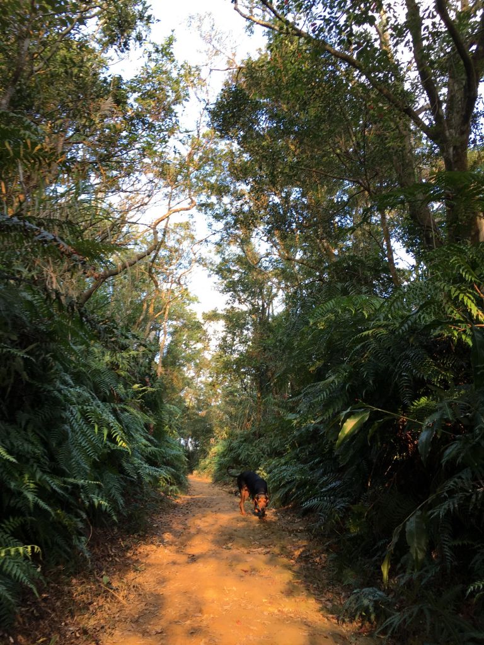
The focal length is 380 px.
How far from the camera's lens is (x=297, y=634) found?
2.89m

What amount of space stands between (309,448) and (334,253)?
19.5 feet

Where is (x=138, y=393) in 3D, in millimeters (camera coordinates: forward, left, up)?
(6773, 1831, -1263)

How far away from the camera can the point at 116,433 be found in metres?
4.27

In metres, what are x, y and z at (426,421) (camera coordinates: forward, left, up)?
(2.12, -1.02, -0.55)

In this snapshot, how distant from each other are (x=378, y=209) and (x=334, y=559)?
365 cm

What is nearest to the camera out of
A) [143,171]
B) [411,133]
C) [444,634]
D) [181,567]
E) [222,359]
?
[444,634]

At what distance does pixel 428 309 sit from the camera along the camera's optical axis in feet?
10.1

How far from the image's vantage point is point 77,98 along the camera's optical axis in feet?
19.7

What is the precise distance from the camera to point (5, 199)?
3.44m

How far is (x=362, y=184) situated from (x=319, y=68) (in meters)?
2.00

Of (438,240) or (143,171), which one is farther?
(143,171)

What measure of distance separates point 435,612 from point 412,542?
43.8 inches

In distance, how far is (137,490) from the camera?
549 cm

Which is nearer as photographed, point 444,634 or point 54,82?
point 444,634

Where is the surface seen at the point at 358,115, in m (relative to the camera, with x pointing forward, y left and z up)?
(6.62, -2.01, 3.57)

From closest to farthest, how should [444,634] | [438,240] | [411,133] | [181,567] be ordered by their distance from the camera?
1. [444,634]
2. [181,567]
3. [438,240]
4. [411,133]

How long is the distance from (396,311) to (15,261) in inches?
137

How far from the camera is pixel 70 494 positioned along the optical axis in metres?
3.51

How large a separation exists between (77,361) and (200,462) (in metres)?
19.2

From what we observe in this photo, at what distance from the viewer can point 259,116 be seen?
866 cm

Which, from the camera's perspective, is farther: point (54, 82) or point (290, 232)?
point (290, 232)

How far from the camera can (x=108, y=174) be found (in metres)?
7.07
